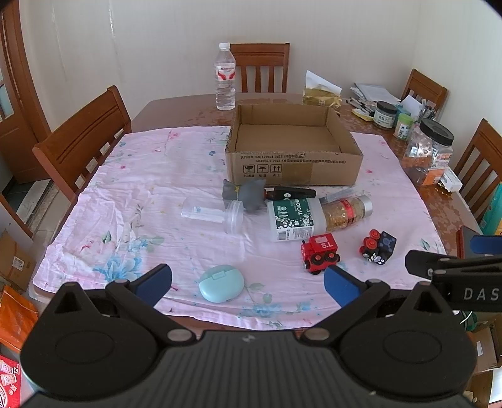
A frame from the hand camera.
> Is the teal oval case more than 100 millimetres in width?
no
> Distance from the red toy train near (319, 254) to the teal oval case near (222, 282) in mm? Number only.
137
